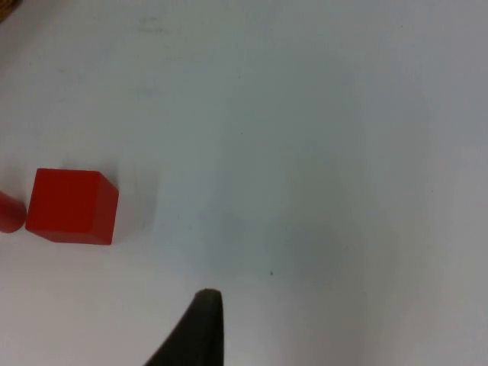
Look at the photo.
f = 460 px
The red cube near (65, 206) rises 50 mm from the table.
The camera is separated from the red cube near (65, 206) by 339 mm.
